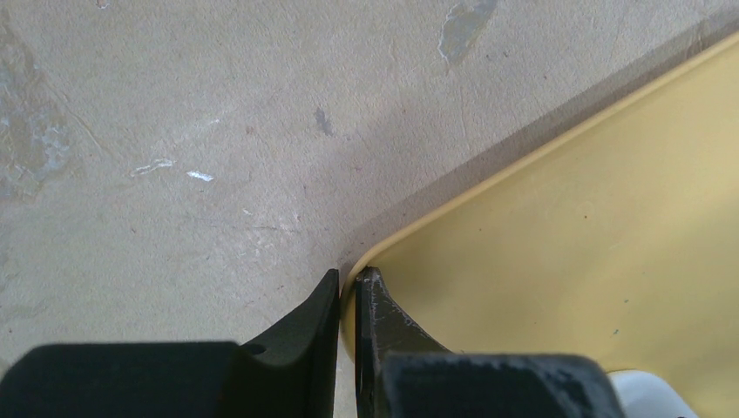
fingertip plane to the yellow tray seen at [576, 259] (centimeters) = 0.6
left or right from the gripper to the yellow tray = right
